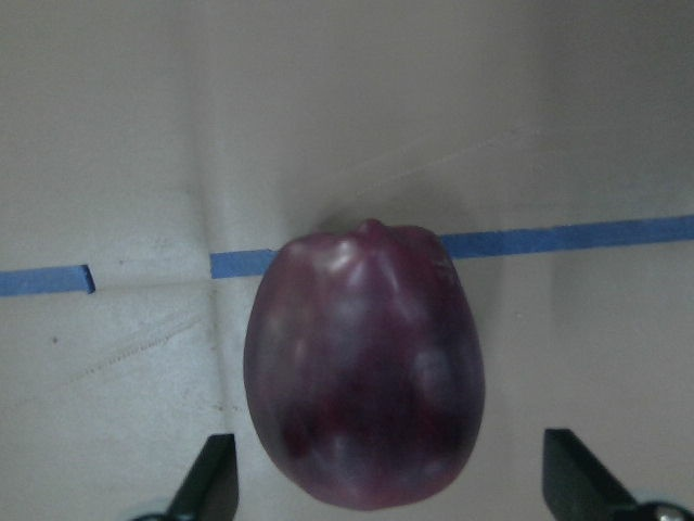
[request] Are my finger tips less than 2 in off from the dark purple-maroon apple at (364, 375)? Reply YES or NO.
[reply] YES
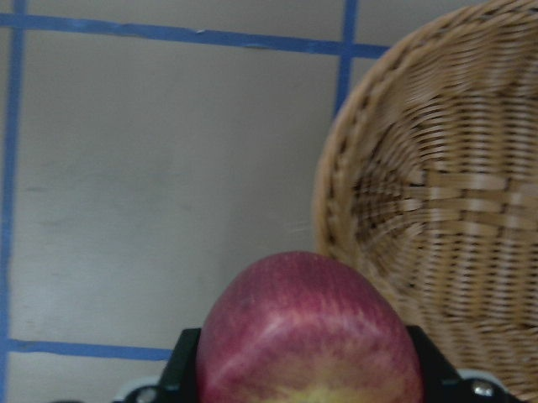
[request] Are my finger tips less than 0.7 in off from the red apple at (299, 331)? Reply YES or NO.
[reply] NO
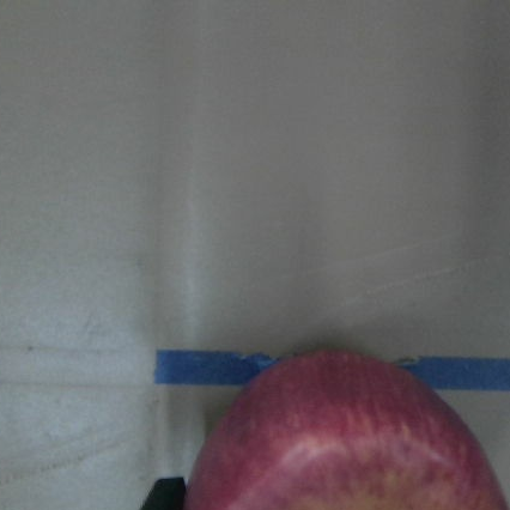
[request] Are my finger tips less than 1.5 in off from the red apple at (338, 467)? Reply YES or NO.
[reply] NO
